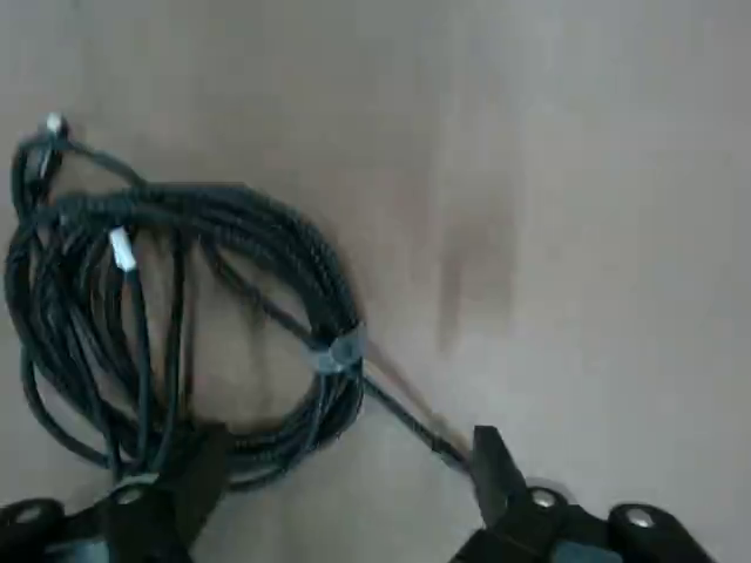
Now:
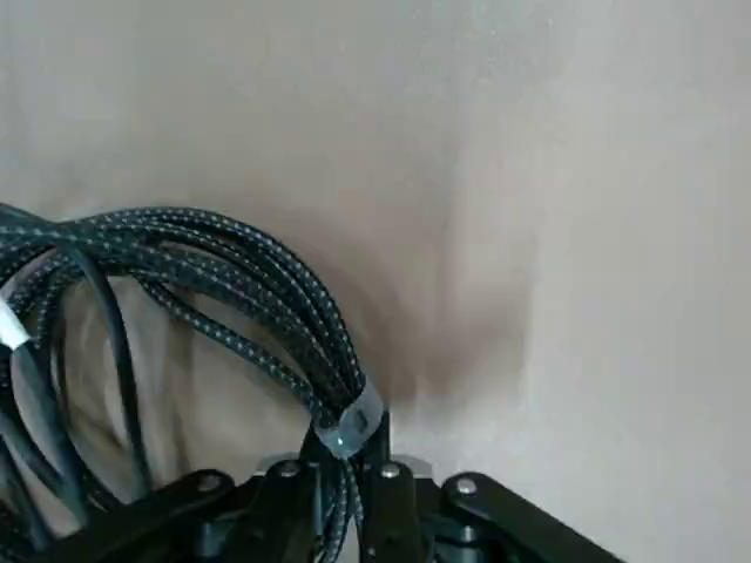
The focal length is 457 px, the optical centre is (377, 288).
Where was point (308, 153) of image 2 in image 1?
[325, 151]
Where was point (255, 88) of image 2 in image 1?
[285, 101]
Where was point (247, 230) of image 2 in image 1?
[279, 210]
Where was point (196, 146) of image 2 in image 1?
[239, 145]
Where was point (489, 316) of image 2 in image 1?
[462, 277]
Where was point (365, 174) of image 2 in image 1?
[368, 168]
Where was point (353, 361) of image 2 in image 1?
[358, 309]
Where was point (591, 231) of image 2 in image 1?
[539, 214]
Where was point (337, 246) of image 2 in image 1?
[346, 223]
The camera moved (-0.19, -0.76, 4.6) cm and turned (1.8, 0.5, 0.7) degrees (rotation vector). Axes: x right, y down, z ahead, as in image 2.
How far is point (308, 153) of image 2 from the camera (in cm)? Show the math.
Same point in image 1: (325, 151)
Lens distortion: small
Corrected for the turn = (325, 151) rotated by (-1.8, -0.5, -0.7) degrees = (320, 167)
Shift in y = 167 - 153 = 14 px
Pixels from centre = 167 - 288 = -121 px
Depth = (focal length × move down - pixels from centre × move ahead) / shift = (457 × (-0.76) - (-121) × 4.6) / 14 = (-347.32 - (-556.6)) / 14 = 209.28 / 14 = 14.9 cm
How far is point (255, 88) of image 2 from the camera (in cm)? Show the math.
Same point in image 1: (285, 101)
Lens distortion: small
Corrected for the turn = (285, 101) rotated by (-1.8, -0.5, -0.7) degrees = (280, 118)
Shift in y = 118 - 88 = 30 px
Pixels from centre = 118 - 288 = -170 px
Depth = (focal length × move down - pixels from centre × move ahead) / shift = (457 × (-0.76) - (-170) × 4.6) / 30 = (-347.32 - (-782)) / 30 = 434.68 / 30 = 14.5 cm
